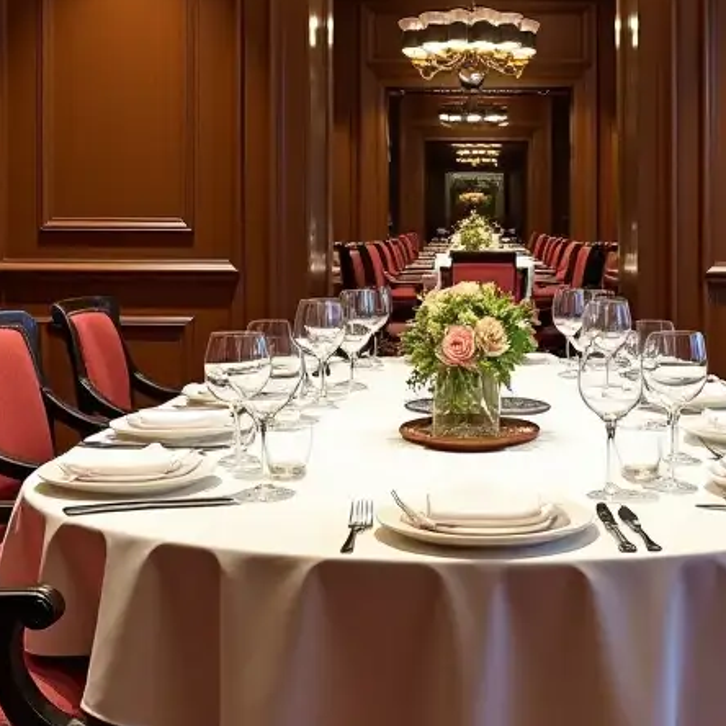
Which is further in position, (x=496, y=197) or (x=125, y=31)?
(x=496, y=197)

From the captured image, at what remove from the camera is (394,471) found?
6.97 feet

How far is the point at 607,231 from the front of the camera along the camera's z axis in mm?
11993

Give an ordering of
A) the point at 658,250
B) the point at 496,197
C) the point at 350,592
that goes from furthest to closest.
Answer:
1. the point at 496,197
2. the point at 658,250
3. the point at 350,592

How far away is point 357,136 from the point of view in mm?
11982

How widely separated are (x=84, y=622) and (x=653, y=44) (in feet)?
12.1

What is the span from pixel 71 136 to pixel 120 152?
205 millimetres

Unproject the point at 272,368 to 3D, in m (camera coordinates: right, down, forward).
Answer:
(-0.14, 0.01, 2.10)

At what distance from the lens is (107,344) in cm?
365

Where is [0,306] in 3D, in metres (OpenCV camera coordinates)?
(-1.43, -0.23, 5.24)

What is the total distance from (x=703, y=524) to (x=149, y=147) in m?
3.75

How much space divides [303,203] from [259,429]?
307cm

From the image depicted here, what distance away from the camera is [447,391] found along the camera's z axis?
7.70 feet

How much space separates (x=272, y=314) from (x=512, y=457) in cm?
292

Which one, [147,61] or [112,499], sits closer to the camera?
[112,499]

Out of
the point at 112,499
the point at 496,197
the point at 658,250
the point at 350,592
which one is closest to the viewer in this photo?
the point at 350,592

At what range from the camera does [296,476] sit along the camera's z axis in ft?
6.85

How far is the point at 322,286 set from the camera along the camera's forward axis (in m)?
5.61

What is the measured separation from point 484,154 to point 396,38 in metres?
9.67

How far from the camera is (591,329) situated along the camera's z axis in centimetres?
238

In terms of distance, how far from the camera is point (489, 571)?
1.62 meters

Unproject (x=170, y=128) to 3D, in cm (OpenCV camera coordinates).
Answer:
(-76, -93, 509)

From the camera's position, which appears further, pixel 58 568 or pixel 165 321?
pixel 165 321
